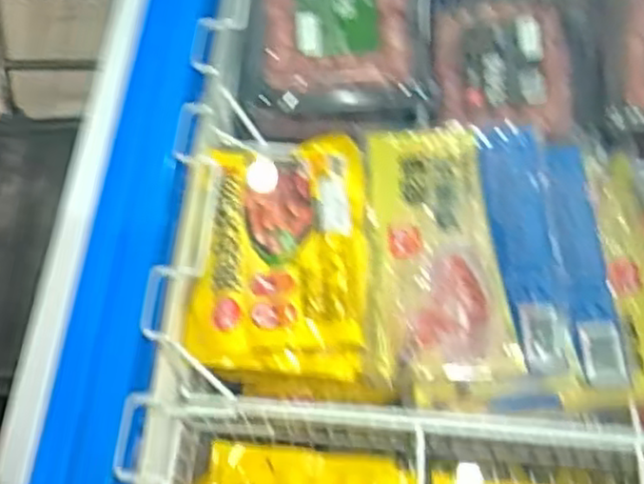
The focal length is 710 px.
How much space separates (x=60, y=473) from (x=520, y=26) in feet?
2.222

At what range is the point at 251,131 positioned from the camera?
0.777 meters

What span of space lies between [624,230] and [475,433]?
26.5cm

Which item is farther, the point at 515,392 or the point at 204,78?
the point at 204,78

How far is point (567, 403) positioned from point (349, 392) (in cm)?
20.7

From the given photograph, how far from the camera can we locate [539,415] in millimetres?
645

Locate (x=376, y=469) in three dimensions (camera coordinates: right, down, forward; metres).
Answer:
(0.049, 0.204, 0.642)

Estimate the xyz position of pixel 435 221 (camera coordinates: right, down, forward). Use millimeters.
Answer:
(112, -20, 706)

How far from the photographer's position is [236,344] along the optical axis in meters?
0.634

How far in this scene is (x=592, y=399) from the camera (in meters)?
0.641

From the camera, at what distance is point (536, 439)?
0.641 m

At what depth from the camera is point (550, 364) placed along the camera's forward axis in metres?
0.624

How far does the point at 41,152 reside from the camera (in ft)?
2.656

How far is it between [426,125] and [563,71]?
20.8 cm

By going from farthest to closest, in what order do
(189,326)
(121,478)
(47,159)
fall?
(47,159) > (189,326) > (121,478)

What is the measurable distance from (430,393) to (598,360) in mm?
154

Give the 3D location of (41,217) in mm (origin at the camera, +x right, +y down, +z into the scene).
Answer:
(-314, -27, 789)

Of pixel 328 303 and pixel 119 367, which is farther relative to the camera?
pixel 328 303

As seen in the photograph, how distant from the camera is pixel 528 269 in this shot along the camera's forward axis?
67.6cm

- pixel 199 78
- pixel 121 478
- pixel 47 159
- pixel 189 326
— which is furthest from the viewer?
pixel 47 159

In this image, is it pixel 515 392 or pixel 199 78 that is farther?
pixel 199 78

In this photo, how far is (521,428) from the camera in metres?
0.642

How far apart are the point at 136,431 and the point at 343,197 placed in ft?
0.978
